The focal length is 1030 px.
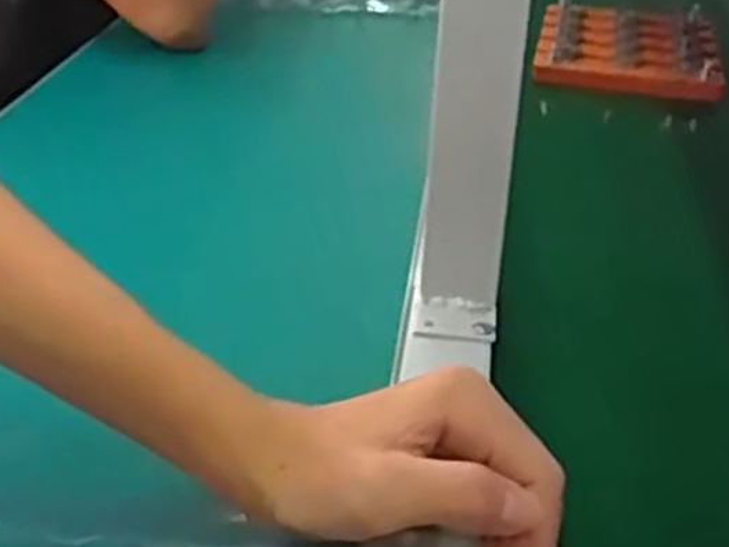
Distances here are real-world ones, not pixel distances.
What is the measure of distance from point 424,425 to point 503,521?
1.51 inches

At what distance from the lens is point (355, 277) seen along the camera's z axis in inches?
31.61

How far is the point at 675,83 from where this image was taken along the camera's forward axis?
2.732ft

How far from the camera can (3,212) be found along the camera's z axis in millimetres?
326

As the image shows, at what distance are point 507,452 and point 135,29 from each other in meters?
0.627

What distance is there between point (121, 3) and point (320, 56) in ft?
0.541

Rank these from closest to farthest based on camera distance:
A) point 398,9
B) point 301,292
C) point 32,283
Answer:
point 32,283 → point 301,292 → point 398,9

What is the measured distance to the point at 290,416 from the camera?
335 mm

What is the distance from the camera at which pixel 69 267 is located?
32.8cm

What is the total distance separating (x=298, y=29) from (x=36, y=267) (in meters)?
0.609

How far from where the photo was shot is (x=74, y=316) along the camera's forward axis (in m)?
0.327

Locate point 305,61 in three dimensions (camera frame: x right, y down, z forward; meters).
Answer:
(-0.048, -0.174, 0.848)

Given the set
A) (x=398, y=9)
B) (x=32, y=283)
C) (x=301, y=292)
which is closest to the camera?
(x=32, y=283)

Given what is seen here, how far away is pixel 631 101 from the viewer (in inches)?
33.30

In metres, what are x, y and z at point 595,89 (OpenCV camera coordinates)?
(0.190, -0.152, 0.852)

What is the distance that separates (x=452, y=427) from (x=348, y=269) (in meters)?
0.484

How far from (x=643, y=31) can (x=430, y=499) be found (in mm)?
715

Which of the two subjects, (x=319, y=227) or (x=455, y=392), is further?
(x=319, y=227)

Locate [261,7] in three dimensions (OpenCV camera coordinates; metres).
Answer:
(-0.097, -0.250, 0.974)

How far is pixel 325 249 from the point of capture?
808mm

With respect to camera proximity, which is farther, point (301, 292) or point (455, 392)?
point (301, 292)

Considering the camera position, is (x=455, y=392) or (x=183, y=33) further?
(x=183, y=33)

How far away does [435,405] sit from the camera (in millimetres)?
327
